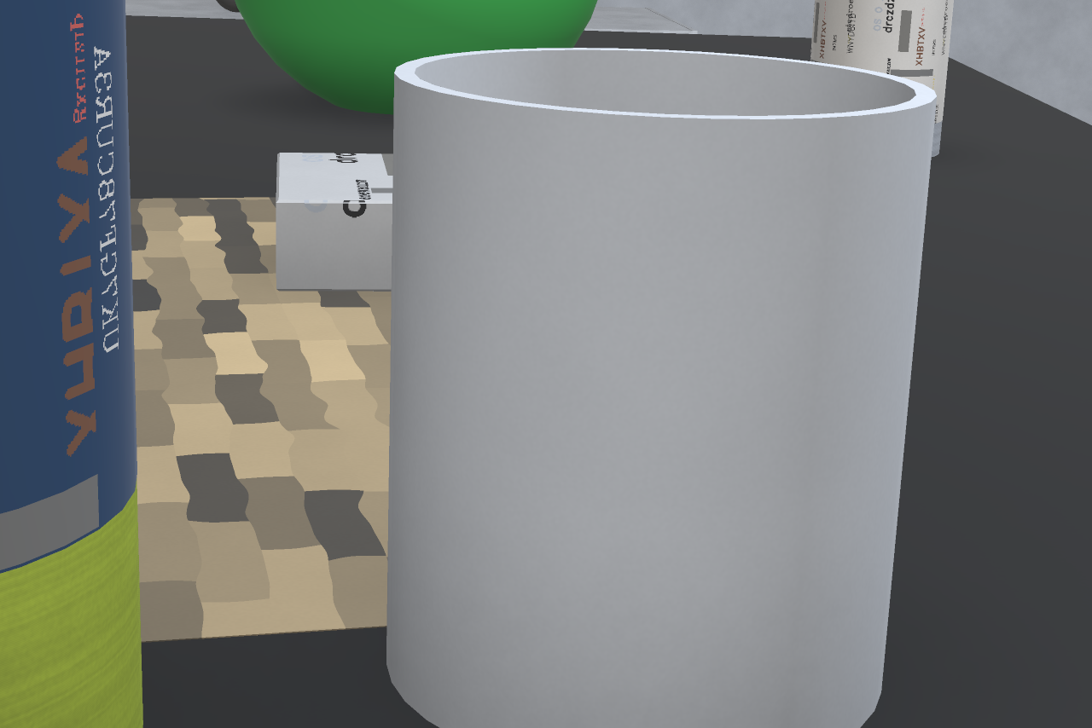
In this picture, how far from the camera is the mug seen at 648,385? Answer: 25.2 cm
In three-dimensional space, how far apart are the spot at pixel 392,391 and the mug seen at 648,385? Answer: 5.2 cm
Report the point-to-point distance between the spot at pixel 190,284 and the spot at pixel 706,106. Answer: 26.5 cm
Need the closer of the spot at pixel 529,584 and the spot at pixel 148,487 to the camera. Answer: The spot at pixel 529,584
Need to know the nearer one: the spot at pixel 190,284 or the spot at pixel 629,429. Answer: The spot at pixel 629,429
